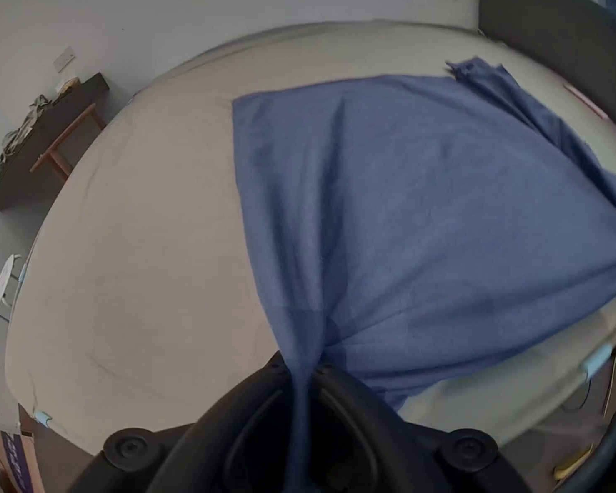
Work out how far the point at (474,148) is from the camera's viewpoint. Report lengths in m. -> 0.208 m.
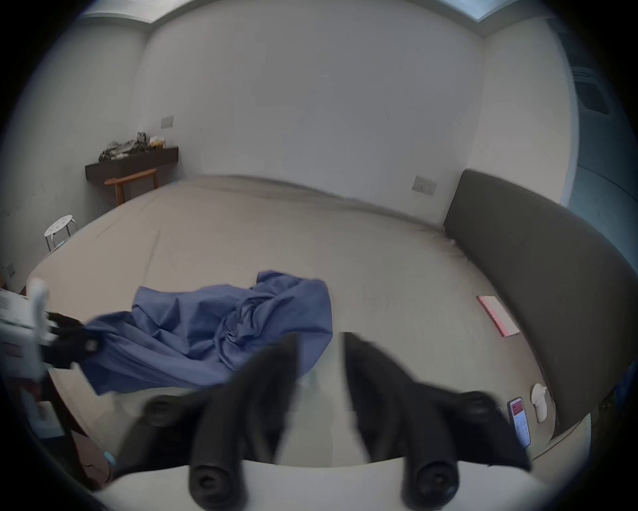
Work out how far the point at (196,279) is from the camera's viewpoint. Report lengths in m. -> 0.393 m.
